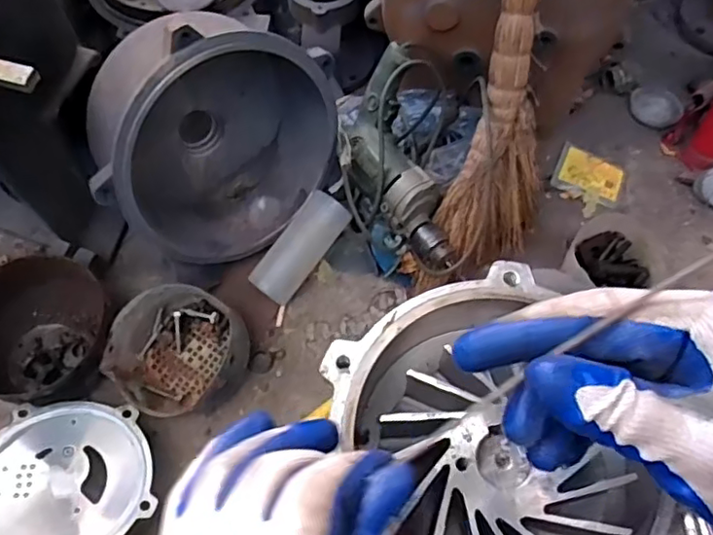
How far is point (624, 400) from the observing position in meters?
0.218

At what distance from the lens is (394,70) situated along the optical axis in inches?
32.14

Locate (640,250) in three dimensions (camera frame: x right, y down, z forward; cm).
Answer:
(39.2, -2.4, 83.4)

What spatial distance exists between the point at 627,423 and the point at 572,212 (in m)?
0.792

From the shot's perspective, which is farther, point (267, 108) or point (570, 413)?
point (267, 108)

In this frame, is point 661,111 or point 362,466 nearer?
point 362,466

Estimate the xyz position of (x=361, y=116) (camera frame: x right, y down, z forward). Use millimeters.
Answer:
(7, -219, 874)

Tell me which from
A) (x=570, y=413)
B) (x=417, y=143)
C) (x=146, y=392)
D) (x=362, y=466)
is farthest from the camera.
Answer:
(x=417, y=143)

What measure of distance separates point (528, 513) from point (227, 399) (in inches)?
22.41

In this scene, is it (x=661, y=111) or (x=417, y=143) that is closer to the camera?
(x=417, y=143)

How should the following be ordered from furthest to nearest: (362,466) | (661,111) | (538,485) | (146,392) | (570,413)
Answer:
1. (661,111)
2. (146,392)
3. (538,485)
4. (362,466)
5. (570,413)

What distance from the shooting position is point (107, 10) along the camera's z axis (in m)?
0.959

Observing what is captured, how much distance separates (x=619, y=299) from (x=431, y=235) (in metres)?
0.579

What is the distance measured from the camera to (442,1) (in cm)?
77.5

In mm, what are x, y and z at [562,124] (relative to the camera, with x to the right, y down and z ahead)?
(335, -233, 981)

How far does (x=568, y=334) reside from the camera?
0.764ft

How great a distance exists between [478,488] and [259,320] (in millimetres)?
585

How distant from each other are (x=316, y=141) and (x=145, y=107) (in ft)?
0.890

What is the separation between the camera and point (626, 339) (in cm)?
22.8

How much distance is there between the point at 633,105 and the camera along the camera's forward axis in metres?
1.050

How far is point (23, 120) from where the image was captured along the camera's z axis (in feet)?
2.391

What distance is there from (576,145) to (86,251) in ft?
2.597

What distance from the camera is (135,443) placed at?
748 mm
